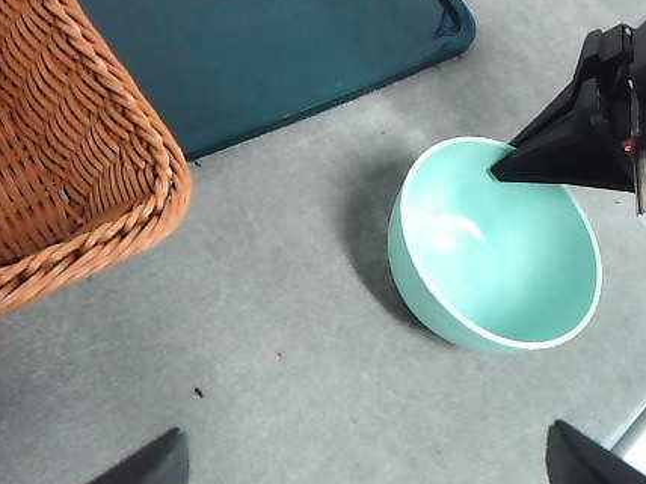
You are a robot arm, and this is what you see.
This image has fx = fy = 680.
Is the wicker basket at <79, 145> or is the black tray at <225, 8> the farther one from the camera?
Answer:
the black tray
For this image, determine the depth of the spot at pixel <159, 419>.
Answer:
302 millimeters
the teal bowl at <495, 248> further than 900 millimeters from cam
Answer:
no
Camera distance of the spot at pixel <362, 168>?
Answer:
407 millimeters
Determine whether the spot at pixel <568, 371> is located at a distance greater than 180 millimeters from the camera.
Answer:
yes
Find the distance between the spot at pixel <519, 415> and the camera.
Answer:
367 millimeters
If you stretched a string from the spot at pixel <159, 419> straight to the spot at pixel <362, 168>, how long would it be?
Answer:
186 millimeters
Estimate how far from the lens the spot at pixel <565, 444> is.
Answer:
107 millimeters
